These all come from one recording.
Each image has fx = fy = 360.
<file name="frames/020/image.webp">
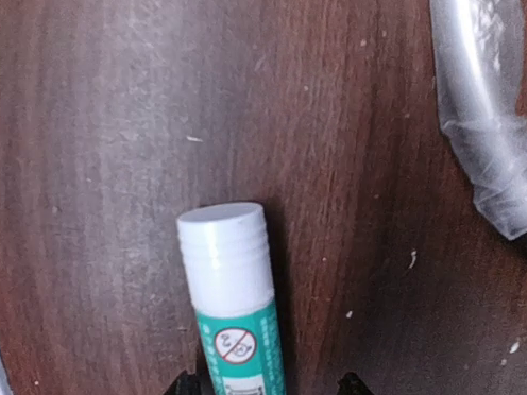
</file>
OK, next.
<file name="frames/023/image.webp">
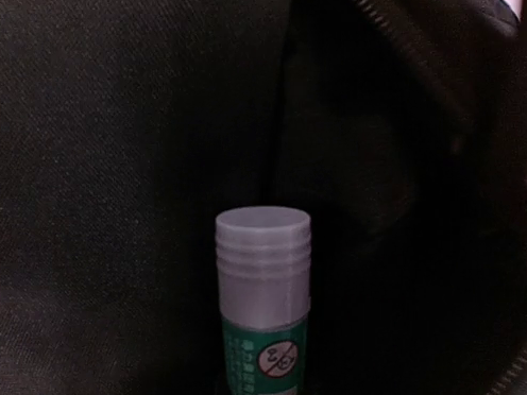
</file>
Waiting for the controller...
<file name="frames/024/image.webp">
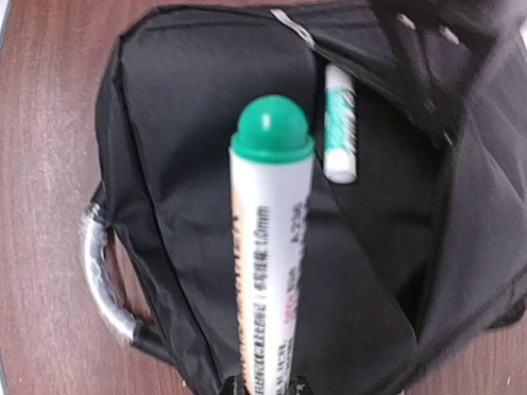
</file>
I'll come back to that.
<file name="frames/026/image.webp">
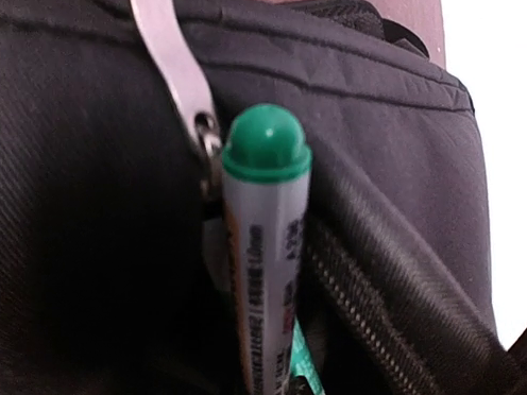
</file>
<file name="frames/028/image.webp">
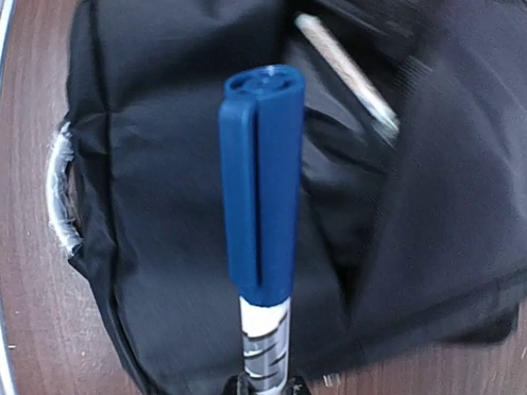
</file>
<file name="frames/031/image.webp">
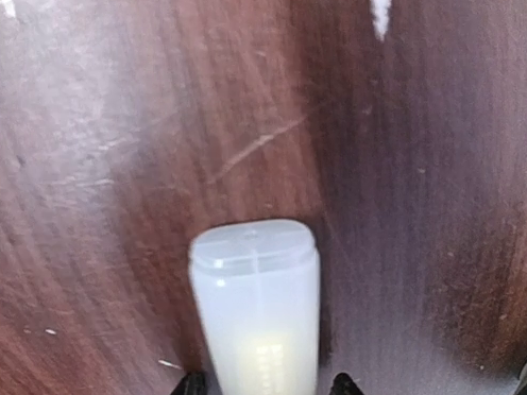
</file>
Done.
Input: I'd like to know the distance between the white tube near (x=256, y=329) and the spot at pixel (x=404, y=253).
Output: 3.8 cm.
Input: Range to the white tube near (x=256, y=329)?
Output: 7.1 cm.
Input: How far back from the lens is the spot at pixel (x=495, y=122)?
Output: 6.7 cm.
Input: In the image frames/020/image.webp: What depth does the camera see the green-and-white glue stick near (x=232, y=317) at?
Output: 7.5 cm.
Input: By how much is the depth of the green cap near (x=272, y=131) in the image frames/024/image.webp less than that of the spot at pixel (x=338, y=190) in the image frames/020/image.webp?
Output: 4.2 cm.
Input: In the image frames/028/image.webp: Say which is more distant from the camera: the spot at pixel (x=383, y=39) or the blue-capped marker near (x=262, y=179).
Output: The spot at pixel (x=383, y=39).
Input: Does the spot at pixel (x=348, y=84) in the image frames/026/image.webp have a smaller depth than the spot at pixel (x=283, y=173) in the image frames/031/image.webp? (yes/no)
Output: No.
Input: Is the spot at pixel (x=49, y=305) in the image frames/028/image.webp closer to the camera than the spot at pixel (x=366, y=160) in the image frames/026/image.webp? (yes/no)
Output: No.
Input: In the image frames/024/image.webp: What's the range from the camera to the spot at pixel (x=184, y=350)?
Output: 17.4 cm.
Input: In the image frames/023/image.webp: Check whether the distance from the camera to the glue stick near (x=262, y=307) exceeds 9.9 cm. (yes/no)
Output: No.
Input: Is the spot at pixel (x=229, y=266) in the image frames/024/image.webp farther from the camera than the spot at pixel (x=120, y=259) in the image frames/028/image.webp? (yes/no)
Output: Yes.
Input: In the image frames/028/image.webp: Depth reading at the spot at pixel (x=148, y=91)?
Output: 19.7 cm.
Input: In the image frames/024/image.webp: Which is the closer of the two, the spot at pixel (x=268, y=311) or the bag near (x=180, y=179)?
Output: The spot at pixel (x=268, y=311).
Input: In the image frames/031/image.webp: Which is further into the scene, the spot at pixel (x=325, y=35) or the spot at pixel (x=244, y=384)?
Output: The spot at pixel (x=244, y=384).
